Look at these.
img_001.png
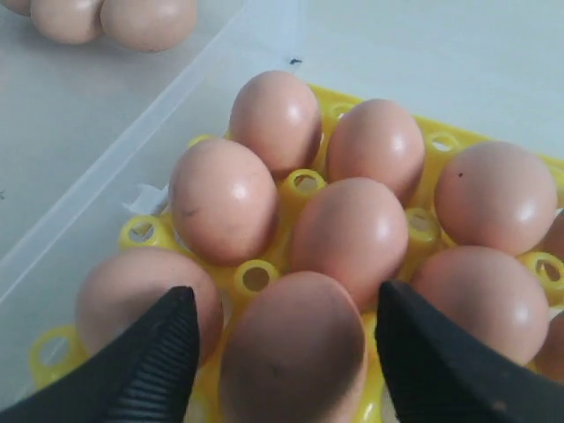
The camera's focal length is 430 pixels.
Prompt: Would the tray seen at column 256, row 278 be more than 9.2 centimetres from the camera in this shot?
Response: Yes

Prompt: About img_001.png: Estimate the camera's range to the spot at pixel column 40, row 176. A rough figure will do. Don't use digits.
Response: Twenty-three centimetres

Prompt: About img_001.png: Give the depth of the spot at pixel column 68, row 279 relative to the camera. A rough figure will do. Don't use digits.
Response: Twenty centimetres

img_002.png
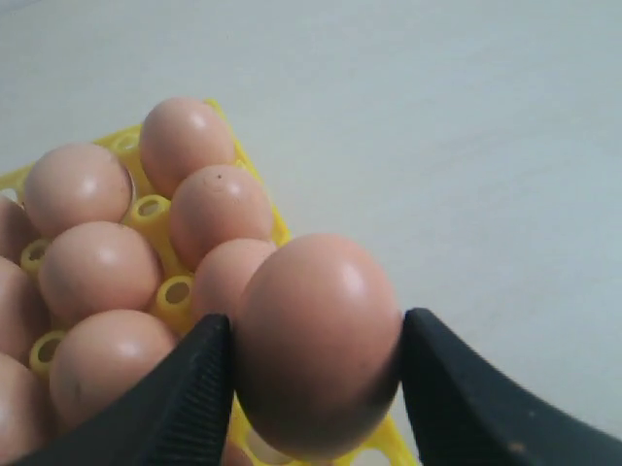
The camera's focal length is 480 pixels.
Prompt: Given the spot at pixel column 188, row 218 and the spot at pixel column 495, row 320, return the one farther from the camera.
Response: The spot at pixel column 495, row 320

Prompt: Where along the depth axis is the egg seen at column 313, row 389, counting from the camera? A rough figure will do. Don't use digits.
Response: Ten centimetres

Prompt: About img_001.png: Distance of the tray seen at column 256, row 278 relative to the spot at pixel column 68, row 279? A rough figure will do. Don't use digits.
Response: Ten centimetres

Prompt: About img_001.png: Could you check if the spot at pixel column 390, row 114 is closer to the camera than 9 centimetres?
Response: No

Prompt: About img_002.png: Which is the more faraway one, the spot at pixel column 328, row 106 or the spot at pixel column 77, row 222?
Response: The spot at pixel column 328, row 106

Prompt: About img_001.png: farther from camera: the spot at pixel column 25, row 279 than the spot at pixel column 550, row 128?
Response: No

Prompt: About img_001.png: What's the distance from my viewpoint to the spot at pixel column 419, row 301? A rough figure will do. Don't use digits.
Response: Ten centimetres

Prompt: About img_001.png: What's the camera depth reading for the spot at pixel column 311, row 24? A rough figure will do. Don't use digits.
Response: Thirty-three centimetres

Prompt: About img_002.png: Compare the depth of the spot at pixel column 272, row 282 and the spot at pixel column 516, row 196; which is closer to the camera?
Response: The spot at pixel column 272, row 282

